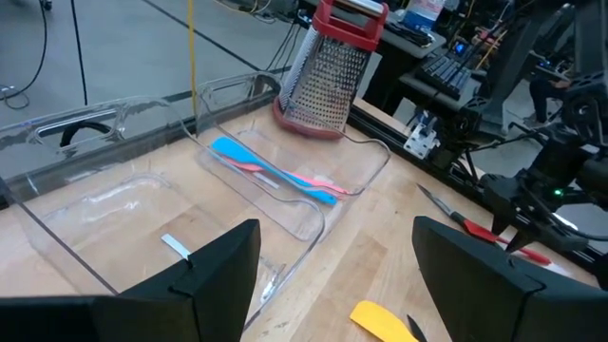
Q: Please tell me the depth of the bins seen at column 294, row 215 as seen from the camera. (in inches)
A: 17.1
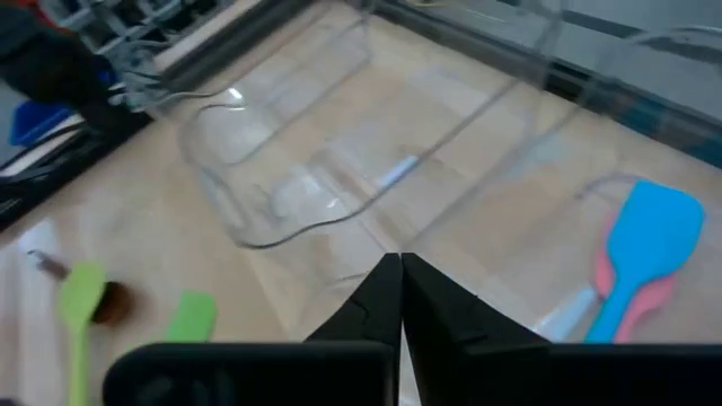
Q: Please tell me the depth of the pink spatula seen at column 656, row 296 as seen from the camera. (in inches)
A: 8.3
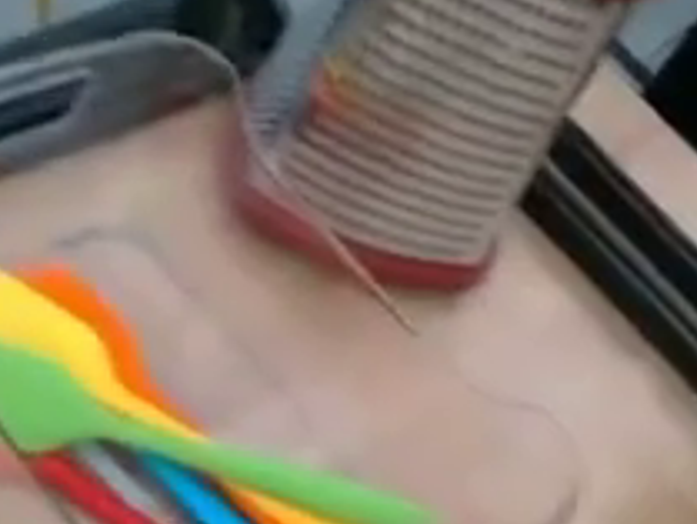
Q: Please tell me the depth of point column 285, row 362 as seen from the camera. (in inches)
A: 19.8
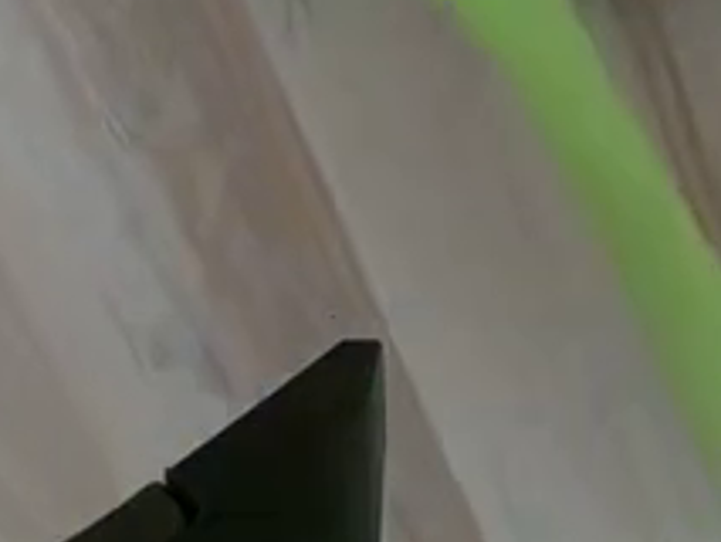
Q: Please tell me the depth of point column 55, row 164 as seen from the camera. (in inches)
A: 6.0
